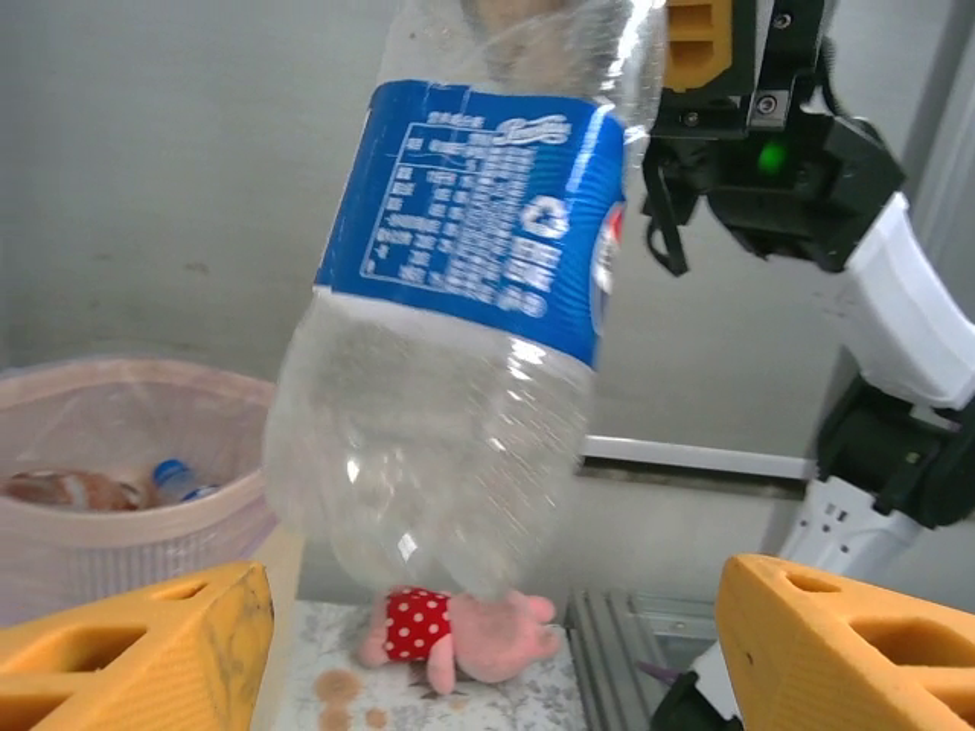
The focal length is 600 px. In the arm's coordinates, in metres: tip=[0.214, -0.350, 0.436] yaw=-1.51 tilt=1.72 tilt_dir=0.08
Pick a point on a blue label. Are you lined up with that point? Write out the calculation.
Blue label: at (482, 209)
Where the gripper would land if lowered straight down: (493, 589)
Offset right in the image ≈ -0.008 m
Offset up in the image ≈ 0.021 m
Image right, in the arm's axes = (cos(yaw), sin(yaw)) = (cos(-1.51), sin(-1.51)) = (0.061, -0.998)
Image up, in the arm's axes = (-sin(yaw), cos(yaw)) = (0.998, 0.061)
Move = offset right * image right + offset up * image up = -0.008 * (0.061, -0.998) + 0.021 * (0.998, 0.061) = (0.020, 0.009) m
Goal = tip + move = (0.214, -0.350) + (0.020, 0.009) = (0.234, -0.341) m
Distance to move = sqrt(0.020^2 + 0.009^2) = 0.022 m
Lined up (within 0.02 m)? 0.022 >= 0.02, so no
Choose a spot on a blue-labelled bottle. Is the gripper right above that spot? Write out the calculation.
Blue-labelled bottle: at (424, 434)
Where the gripper would land if lowered straight down: (493, 589)
Offset right in the image ≈ -0.013 m
Offset up in the image ≈ 0.007 m
Image right, in the arm's axes = (cos(yaw), sin(yaw)) = (cos(-1.51), sin(-1.51)) = (0.061, -0.998)
Image up, in the arm's axes = (-sin(yaw), cos(yaw)) = (0.998, 0.061)
Move = offset right * image right + offset up * image up = -0.013 * (0.061, -0.998) + 0.007 * (0.998, 0.061) = (0.006, 0.013) m
Goal = tip + move = (0.214, -0.350) + (0.006, 0.013) = (0.220, -0.337) m
Distance to move = sqrt(0.006^2 + 0.013^2) = 0.014 m
Lined up (within 0.02 m)? 0.014 < 0.02, so yes
